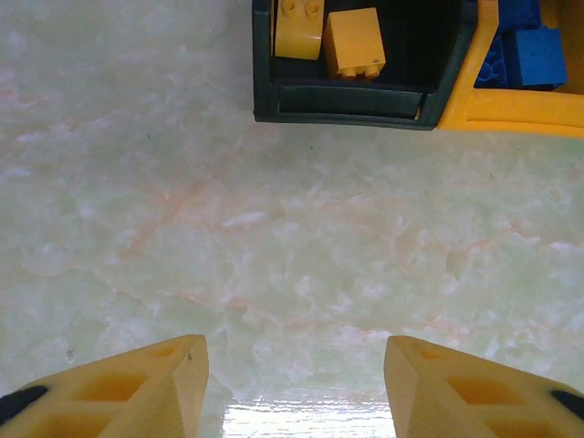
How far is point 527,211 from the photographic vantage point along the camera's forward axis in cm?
26.6

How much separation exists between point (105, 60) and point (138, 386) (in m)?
0.26

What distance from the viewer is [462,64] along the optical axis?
20.5cm

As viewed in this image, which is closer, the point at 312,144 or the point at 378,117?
the point at 378,117

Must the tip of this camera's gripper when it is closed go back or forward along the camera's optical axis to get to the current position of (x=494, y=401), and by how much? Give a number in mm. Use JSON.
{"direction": "back", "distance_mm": 26}

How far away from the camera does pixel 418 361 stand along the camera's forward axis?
0.242 ft

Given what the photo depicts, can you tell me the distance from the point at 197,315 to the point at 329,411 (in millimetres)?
112

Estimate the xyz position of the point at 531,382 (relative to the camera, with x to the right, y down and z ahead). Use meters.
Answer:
(0.044, 0.030, 0.065)

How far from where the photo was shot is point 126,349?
0.24 metres

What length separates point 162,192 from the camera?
0.25 meters

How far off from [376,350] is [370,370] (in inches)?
0.56

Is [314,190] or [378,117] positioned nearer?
[378,117]

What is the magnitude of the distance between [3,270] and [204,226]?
0.449 feet

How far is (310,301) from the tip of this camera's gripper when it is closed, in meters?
0.16

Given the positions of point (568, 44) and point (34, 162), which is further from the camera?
point (568, 44)

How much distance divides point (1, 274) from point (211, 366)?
154mm

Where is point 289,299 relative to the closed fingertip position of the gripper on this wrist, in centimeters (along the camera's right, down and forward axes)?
(-0.3, 2.6, 15.4)

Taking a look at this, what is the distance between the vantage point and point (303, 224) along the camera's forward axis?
0.25 meters

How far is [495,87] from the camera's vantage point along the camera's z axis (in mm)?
246

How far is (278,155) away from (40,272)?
0.593 feet

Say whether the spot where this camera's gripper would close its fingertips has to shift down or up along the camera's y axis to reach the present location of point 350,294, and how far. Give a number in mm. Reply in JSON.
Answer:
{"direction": "down", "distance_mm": 23}

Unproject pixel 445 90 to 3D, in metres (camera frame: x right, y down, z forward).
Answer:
(0.093, -0.077, 0.215)

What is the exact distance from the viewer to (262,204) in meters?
0.25

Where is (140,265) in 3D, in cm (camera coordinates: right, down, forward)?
(-10.4, 3.2, 24.4)

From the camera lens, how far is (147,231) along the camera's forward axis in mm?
247
